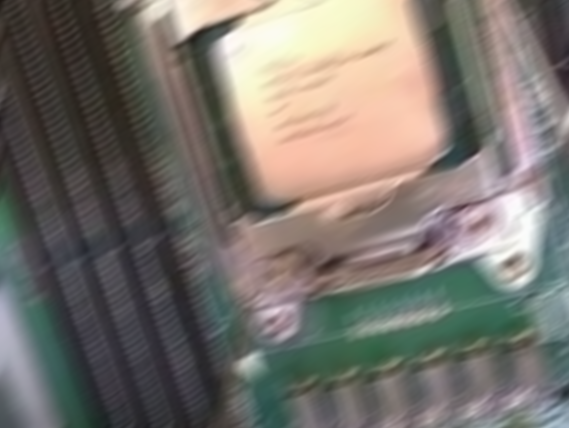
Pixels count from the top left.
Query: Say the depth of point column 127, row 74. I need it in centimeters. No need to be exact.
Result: roughly 20 centimetres
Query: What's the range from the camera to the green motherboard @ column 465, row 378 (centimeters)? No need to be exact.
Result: roughly 20 centimetres
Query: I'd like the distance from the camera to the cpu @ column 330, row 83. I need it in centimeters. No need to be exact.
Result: roughly 18 centimetres
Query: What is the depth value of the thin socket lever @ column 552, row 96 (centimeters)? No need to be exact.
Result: roughly 18 centimetres
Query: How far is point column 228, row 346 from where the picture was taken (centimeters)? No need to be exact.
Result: roughly 21 centimetres
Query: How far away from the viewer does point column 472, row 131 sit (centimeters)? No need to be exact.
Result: roughly 18 centimetres
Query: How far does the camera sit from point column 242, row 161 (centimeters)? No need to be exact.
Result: roughly 20 centimetres
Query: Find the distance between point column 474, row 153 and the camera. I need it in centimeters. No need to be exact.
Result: roughly 18 centimetres
